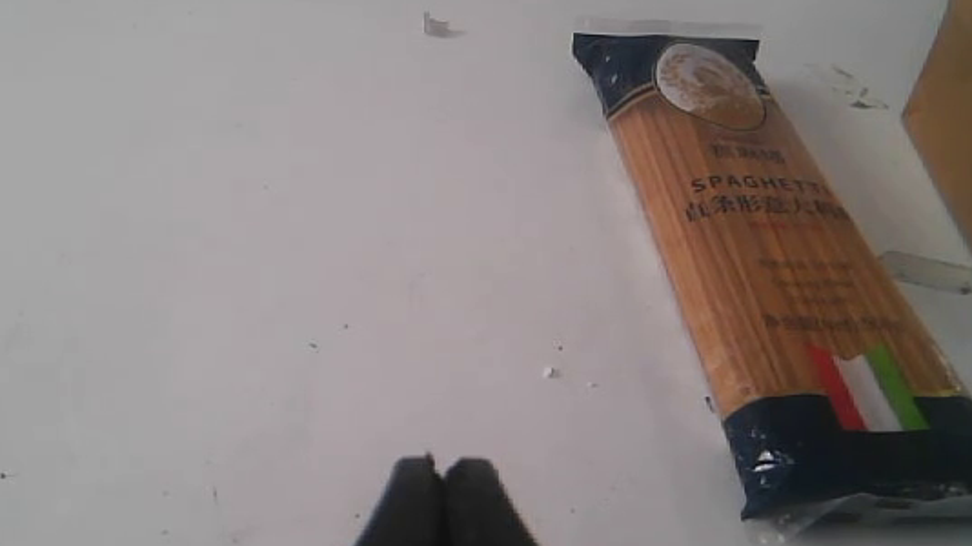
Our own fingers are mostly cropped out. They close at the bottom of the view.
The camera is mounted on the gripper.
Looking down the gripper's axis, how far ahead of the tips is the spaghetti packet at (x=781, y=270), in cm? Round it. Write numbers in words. twenty-four centimetres
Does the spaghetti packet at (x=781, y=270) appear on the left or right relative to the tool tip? right
